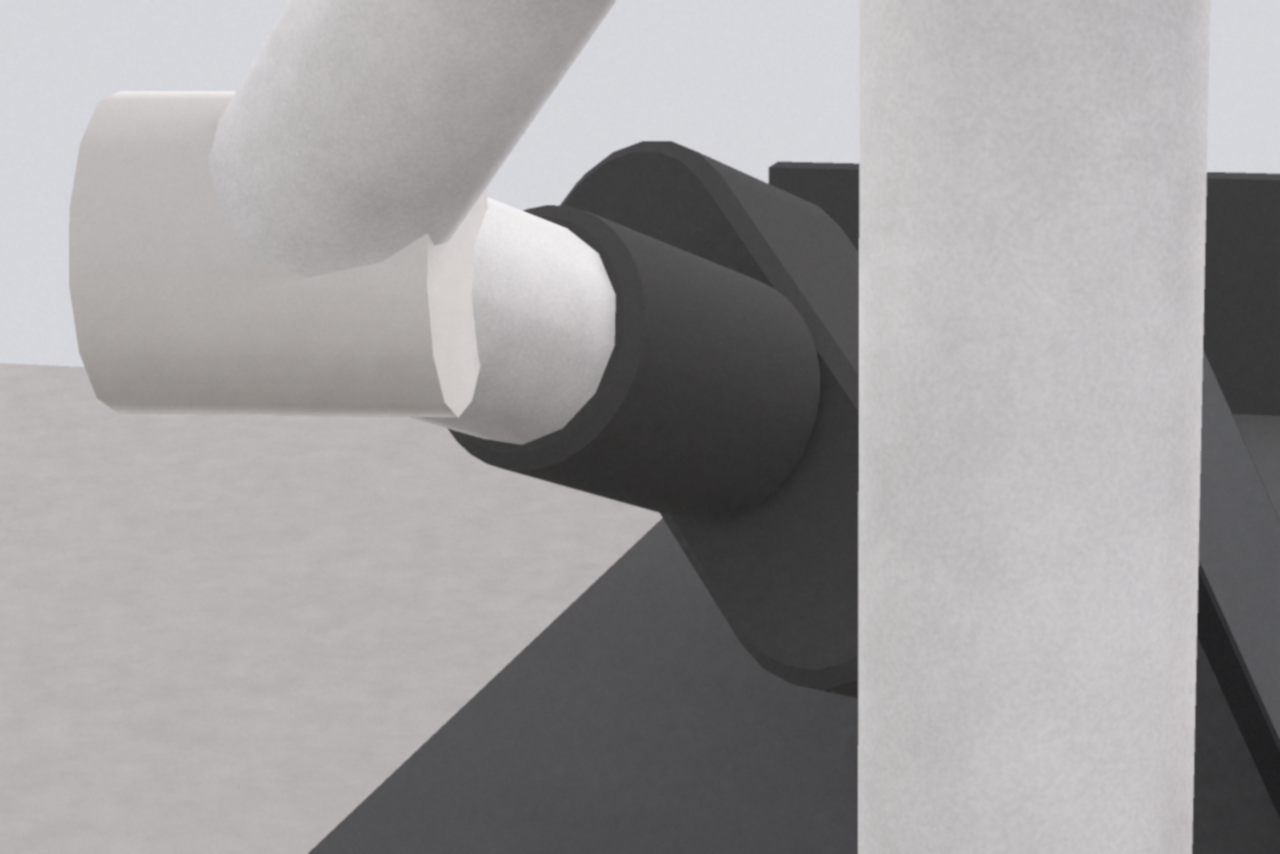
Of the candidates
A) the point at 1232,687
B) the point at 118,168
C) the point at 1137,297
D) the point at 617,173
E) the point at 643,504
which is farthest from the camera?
the point at 1232,687

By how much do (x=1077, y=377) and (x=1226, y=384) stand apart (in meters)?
1.156

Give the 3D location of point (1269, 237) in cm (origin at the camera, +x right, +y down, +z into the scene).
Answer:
(30.5, -9.2, 148.2)

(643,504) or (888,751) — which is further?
(643,504)

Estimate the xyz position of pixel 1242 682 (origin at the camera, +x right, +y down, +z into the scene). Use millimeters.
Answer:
(174, 74, 882)

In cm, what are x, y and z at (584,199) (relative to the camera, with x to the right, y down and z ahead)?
(-1.3, -5.1, 68.9)

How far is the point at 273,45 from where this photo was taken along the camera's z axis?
50.0 centimetres

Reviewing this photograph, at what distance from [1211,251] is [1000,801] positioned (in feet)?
3.744

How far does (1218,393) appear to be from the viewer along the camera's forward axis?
119.2 cm

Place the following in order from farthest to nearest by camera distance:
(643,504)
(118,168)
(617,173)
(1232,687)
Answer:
(1232,687) > (617,173) > (643,504) > (118,168)

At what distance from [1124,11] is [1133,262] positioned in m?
0.030

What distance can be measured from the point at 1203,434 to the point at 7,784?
2.624m

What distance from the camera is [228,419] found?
5.234m

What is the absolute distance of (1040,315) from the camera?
37.1 centimetres

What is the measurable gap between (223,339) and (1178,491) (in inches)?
7.82

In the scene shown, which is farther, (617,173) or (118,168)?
(617,173)

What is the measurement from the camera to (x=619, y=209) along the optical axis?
2.239 ft

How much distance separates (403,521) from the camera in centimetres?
456.5

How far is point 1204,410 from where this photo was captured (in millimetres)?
1103

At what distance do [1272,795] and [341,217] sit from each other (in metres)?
0.471

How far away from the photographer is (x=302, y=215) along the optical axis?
0.507 m

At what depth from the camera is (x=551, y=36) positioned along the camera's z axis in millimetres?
474
